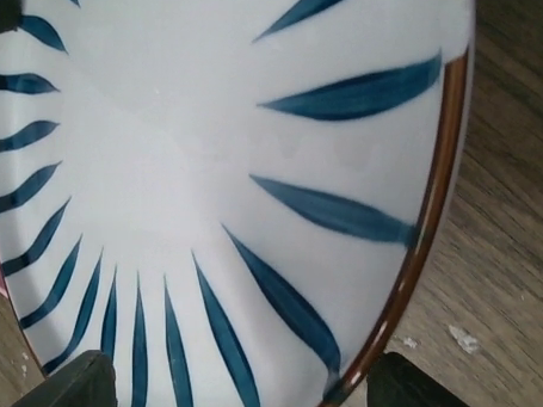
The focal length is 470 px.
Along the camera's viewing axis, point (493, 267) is 0.143 m out.
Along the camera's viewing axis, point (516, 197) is 0.138 m out.
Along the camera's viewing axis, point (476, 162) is 0.140 m out.
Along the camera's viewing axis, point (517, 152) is 0.136 m out.
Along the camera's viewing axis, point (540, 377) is 0.143 m out.
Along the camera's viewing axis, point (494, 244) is 0.142 m out.
